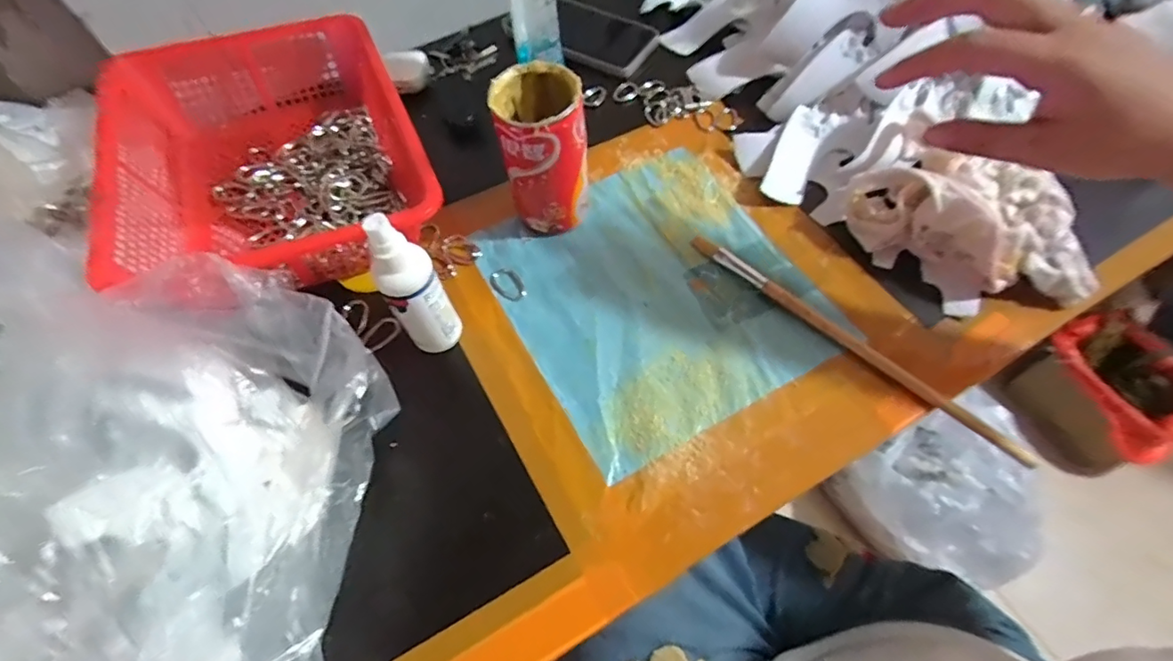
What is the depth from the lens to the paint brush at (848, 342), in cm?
39.7
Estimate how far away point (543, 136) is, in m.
0.39
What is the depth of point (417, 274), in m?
0.35
